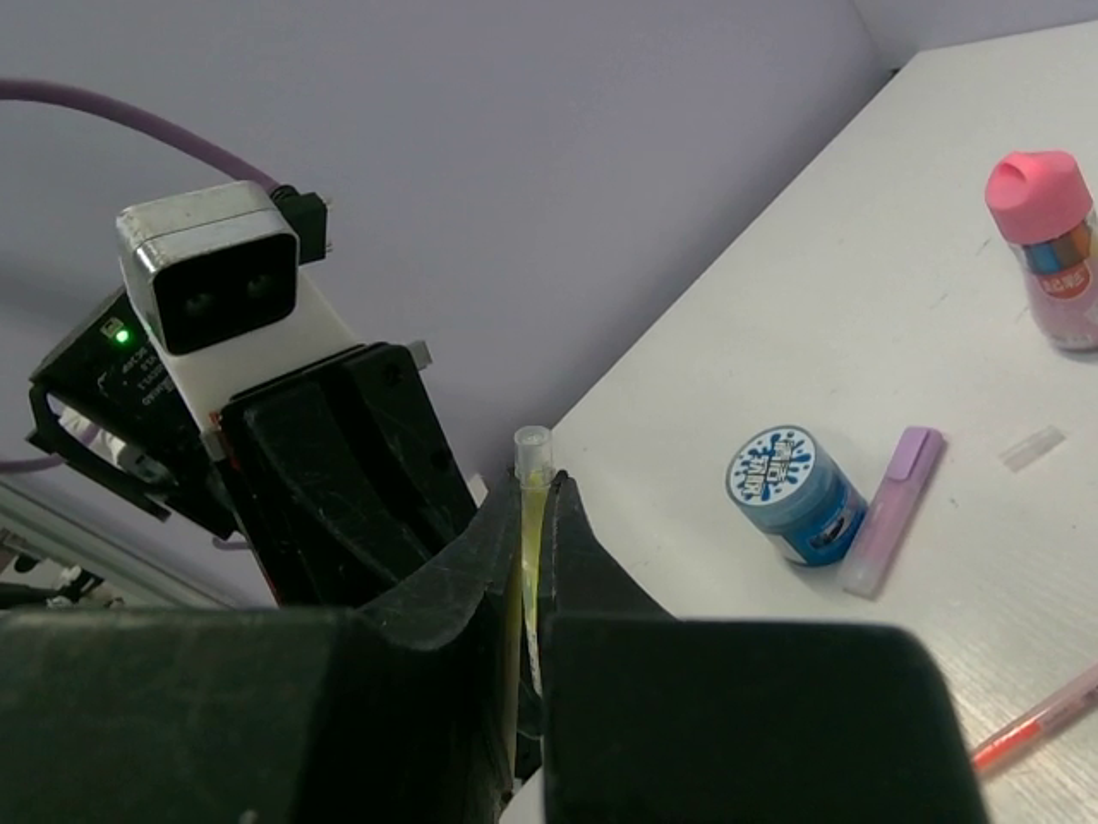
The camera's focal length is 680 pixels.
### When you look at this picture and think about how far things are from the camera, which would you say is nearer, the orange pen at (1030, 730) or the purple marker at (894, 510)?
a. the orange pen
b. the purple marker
a

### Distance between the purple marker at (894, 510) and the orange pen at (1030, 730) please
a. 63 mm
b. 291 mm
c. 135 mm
c

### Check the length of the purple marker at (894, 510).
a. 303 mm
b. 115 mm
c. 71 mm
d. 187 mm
b

